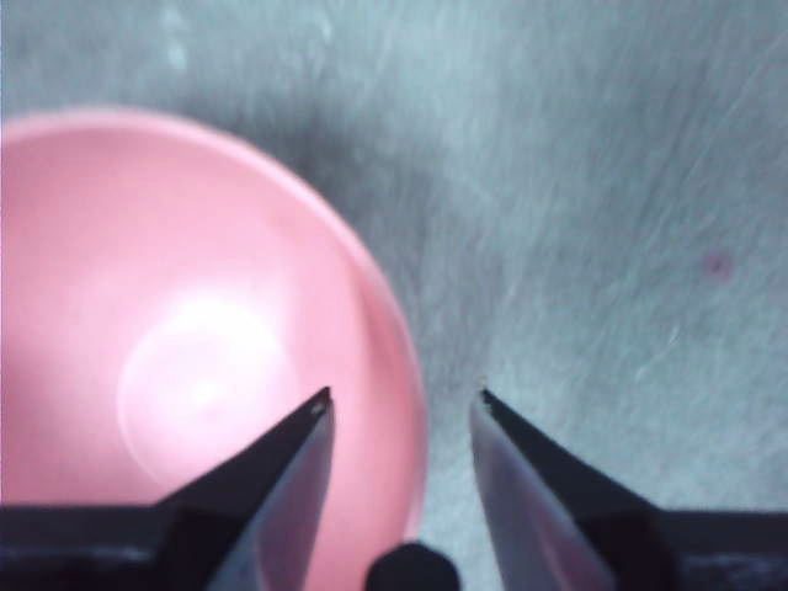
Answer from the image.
[request] Tell me how far into the scene the red bowl at (185, 344) sits, measured from the camera. I need it in centimetres. Round it. Tell me briefly.
[reply] Relative to the camera, the red bowl at (185, 344) sits at a depth of 20 cm.
[request] Compared with the jaws, is the red bowl at (185, 344) on the left or the right? Tell me briefly.
[reply] To line up with the red bowl at (185, 344), the gripper must shift left.
